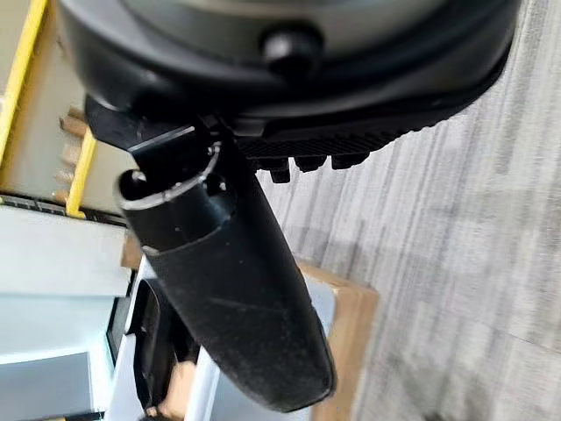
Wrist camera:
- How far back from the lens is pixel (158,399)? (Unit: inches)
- It's roughly 20.8 inches from the lens.
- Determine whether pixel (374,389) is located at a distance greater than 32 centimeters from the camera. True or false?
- True
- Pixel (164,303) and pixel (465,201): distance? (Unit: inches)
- I'd say 25.6 inches.
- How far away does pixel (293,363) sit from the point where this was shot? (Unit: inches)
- It's about 3.1 inches away.
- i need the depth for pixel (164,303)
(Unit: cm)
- Estimated at 49.1 centimeters.
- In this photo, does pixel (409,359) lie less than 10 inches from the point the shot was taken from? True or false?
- False
